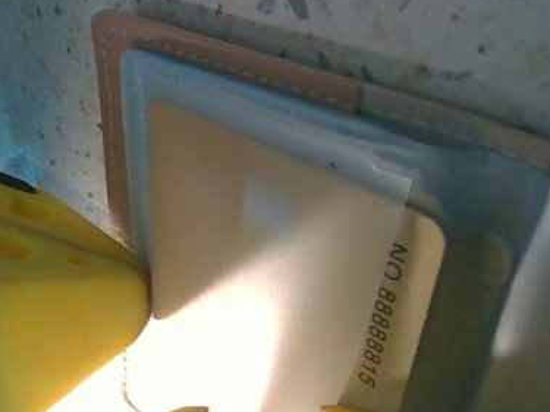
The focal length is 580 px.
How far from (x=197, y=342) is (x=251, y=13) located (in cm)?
6.1

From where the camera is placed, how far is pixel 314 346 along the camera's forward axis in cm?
8.6

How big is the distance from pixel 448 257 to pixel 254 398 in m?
0.050

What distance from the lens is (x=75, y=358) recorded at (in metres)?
0.104

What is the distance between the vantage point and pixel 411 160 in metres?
0.066

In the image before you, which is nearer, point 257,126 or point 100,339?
point 257,126

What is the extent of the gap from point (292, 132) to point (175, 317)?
0.053m

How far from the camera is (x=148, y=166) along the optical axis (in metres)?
0.103

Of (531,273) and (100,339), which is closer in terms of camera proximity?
(531,273)

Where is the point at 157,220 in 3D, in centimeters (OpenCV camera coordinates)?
(-2.2, 0.3, 10.7)

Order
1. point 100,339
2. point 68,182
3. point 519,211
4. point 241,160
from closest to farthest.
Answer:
point 519,211 → point 241,160 → point 100,339 → point 68,182

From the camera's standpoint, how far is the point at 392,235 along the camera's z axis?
0.070 m

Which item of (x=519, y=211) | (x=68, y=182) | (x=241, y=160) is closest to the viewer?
(x=519, y=211)

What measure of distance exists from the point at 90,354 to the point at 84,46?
6.4 cm

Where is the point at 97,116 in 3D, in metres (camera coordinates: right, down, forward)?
(-0.040, -0.020, 0.128)

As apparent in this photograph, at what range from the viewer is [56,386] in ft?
0.336

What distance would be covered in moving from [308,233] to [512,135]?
0.094ft

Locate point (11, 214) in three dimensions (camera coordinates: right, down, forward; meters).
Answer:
(-0.052, 0.002, 0.112)

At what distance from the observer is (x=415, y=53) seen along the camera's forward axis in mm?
72

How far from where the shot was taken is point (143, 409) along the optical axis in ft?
0.465

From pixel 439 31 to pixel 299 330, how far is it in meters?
0.046

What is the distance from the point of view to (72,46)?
0.125 m

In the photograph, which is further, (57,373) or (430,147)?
(57,373)
